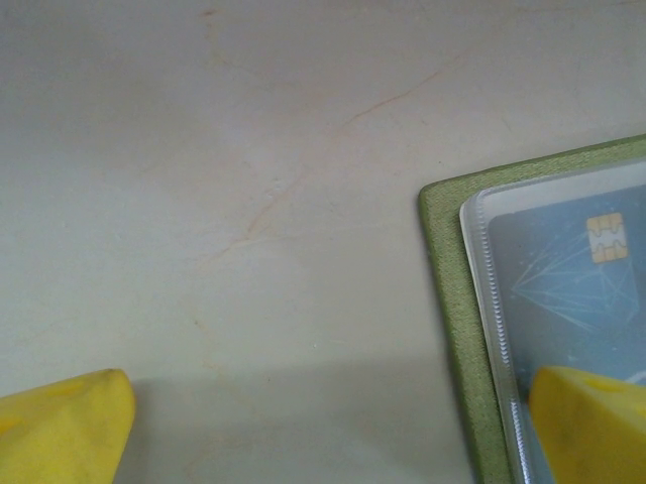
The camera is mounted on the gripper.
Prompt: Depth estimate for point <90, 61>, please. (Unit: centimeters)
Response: 9.9 cm.

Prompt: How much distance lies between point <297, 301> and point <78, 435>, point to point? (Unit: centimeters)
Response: 5.3 cm.

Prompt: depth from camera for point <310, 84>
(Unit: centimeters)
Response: 10.0 cm.

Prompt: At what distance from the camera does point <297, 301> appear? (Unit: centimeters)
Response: 10.2 cm.

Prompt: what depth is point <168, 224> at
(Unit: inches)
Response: 4.0 in.

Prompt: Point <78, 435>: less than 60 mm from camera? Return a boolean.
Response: False

